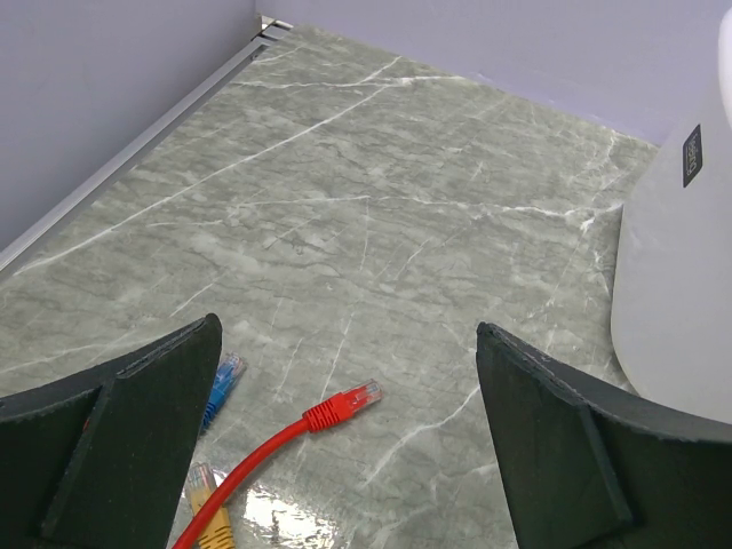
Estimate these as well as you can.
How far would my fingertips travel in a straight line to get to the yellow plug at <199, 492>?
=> about 0.117 m
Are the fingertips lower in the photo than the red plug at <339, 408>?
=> no
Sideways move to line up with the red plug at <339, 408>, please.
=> left 0.007 m
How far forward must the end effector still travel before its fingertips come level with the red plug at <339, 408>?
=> about 0.010 m
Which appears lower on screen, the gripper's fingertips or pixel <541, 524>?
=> pixel <541, 524>
